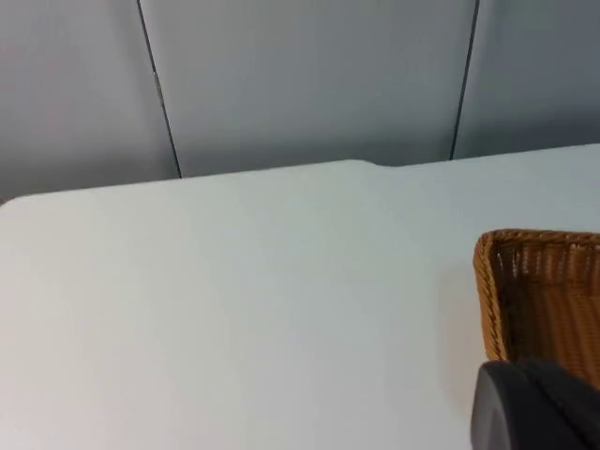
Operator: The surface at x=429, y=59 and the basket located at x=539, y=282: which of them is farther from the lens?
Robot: the surface at x=429, y=59
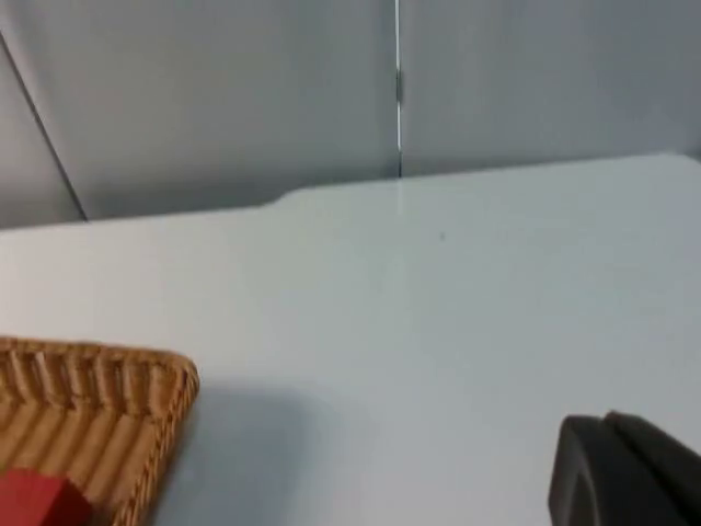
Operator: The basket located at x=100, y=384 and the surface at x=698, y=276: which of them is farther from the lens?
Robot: the surface at x=698, y=276
